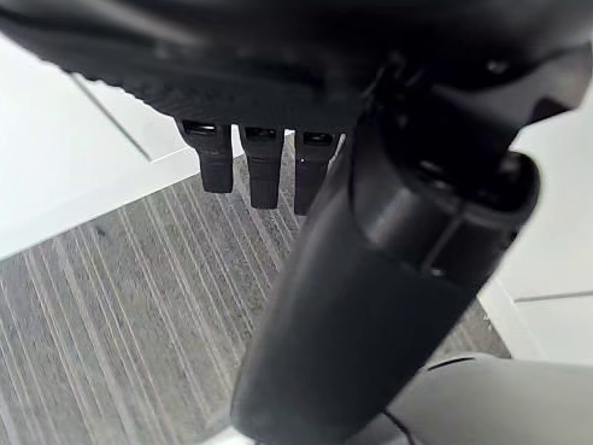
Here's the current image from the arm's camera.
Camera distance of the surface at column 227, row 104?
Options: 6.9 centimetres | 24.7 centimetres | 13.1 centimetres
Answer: 6.9 centimetres
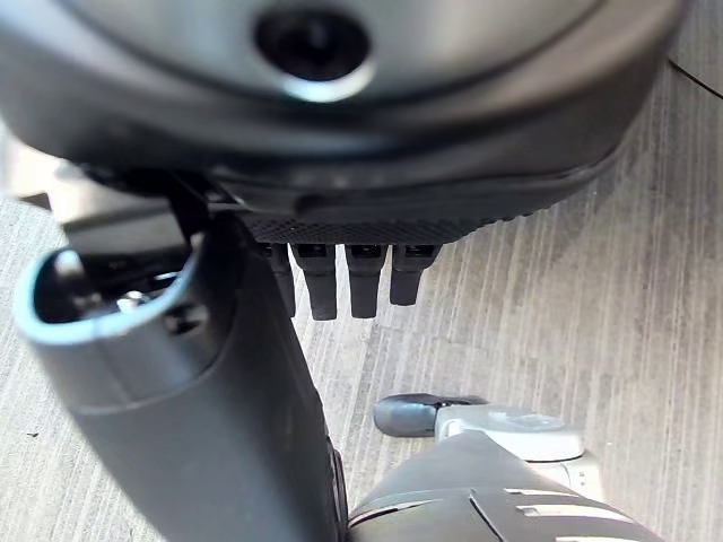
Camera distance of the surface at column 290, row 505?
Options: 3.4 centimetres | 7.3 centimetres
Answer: 7.3 centimetres
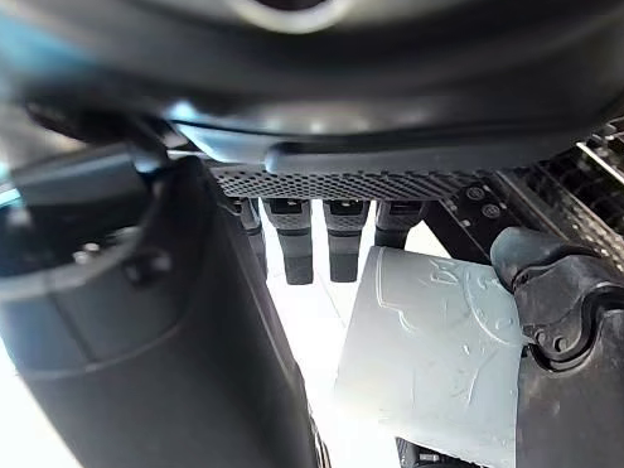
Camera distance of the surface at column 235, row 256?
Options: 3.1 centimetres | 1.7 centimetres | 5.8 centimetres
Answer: 5.8 centimetres
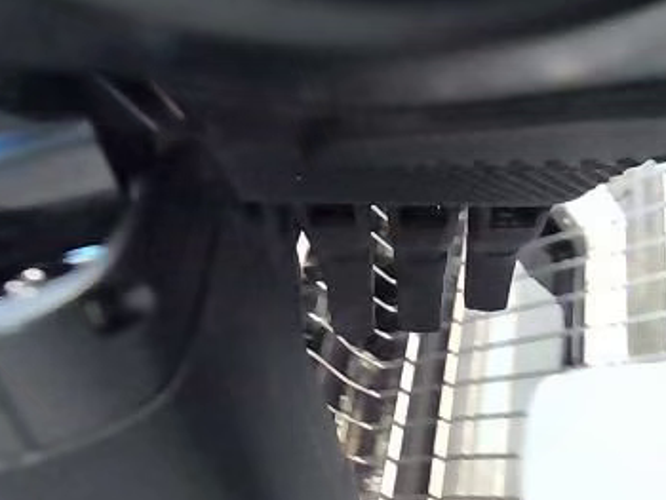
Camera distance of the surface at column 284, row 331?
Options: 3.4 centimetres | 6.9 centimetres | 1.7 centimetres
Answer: 6.9 centimetres
